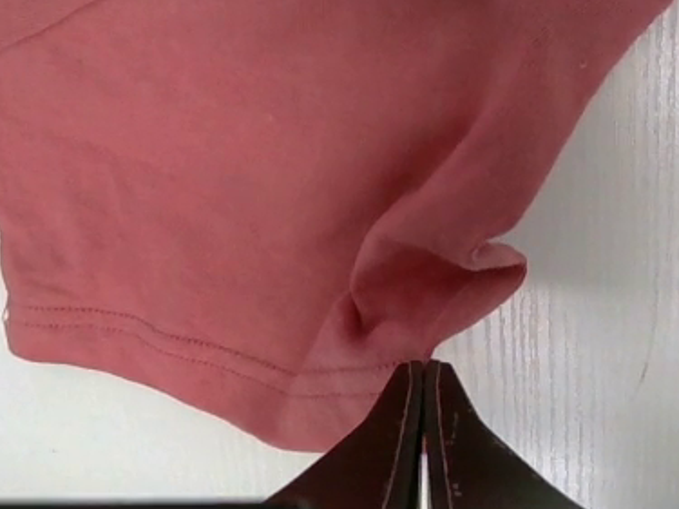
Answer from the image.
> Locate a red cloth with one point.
299,109
